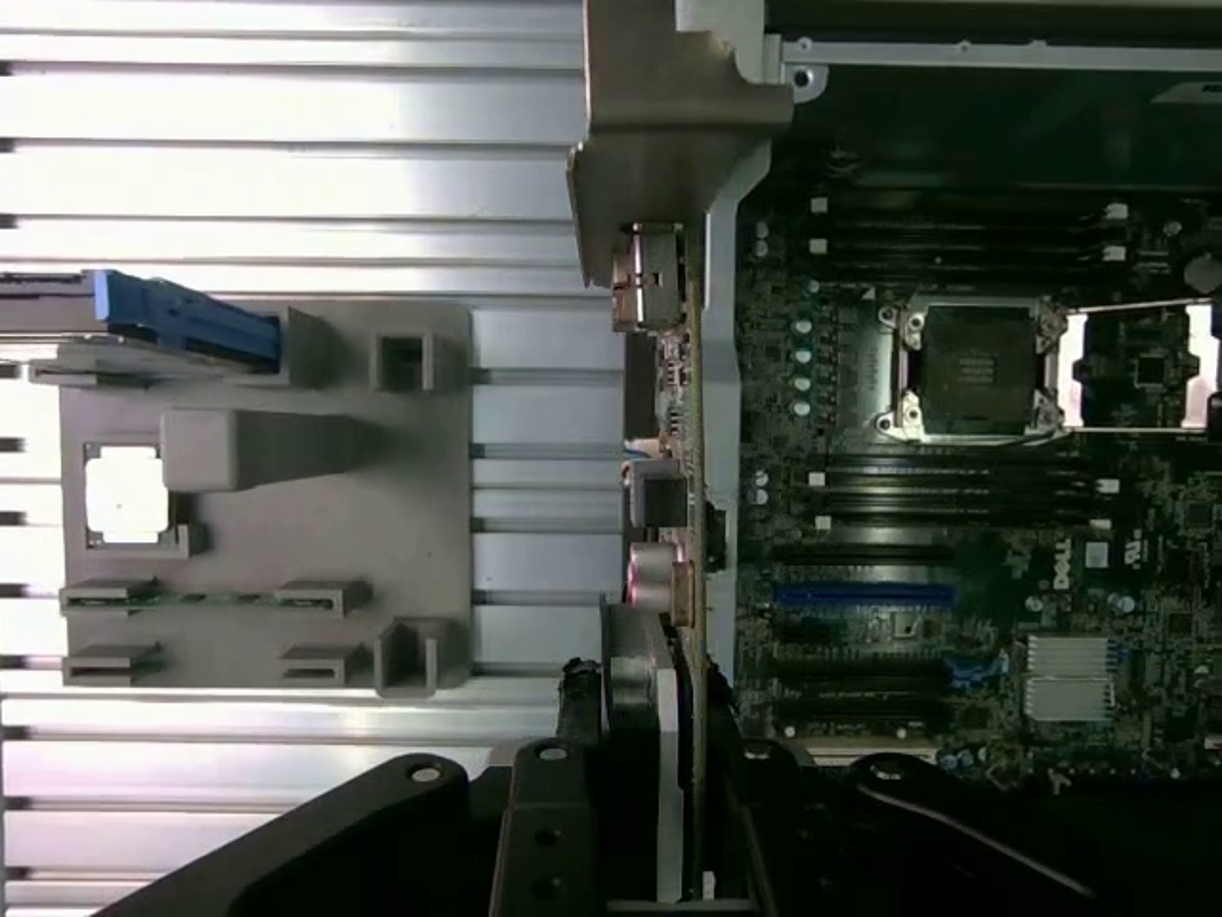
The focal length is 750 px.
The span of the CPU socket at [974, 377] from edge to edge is 8 centimeters.
